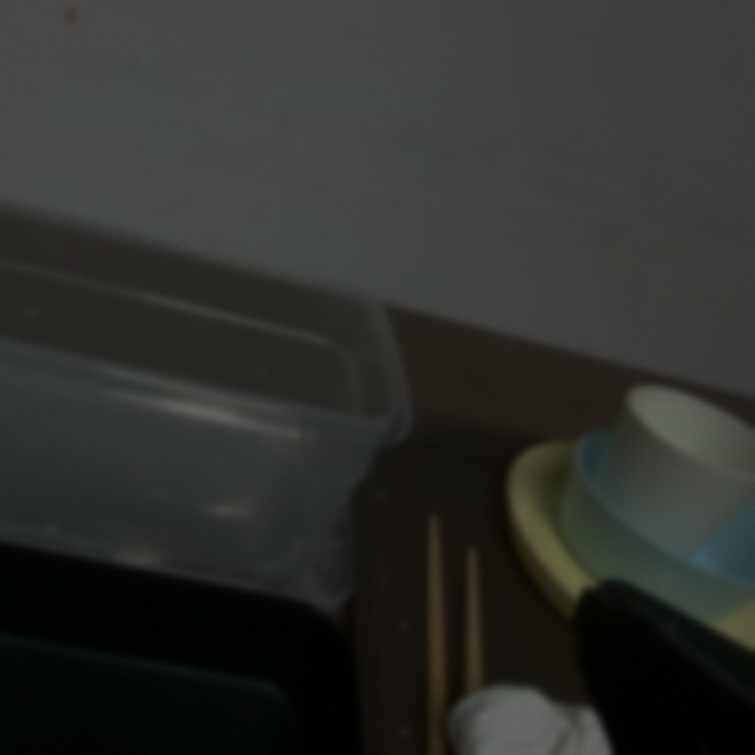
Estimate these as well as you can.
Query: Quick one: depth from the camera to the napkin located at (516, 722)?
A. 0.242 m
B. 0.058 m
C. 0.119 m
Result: A
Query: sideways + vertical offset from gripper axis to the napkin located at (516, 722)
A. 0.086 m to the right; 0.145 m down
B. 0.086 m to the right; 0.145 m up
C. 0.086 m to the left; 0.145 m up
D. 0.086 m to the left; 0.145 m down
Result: A
